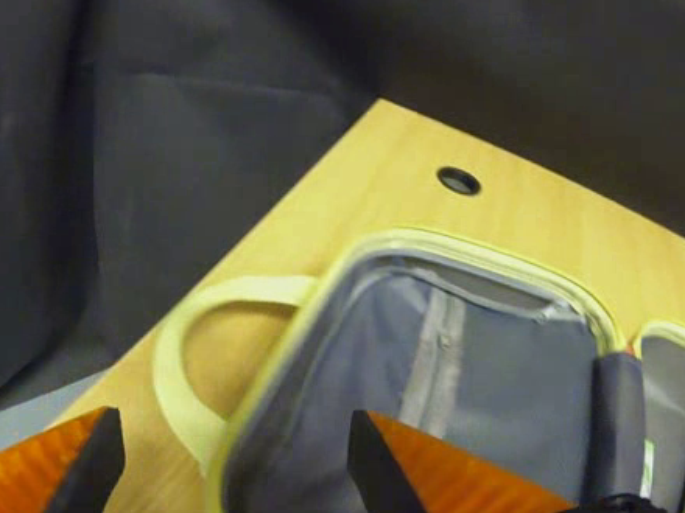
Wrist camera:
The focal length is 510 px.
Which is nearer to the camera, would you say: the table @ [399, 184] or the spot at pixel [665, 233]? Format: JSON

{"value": "table @ [399, 184]"}

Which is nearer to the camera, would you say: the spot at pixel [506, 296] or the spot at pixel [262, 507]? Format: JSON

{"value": "spot at pixel [262, 507]"}

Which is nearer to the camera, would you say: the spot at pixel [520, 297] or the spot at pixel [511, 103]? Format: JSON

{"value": "spot at pixel [520, 297]"}

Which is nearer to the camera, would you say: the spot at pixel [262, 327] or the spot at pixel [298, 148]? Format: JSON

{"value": "spot at pixel [262, 327]"}

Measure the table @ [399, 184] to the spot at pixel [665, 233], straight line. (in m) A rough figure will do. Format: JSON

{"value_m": 0.46}

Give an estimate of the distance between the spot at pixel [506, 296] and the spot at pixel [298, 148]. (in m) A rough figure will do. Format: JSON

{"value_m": 0.47}

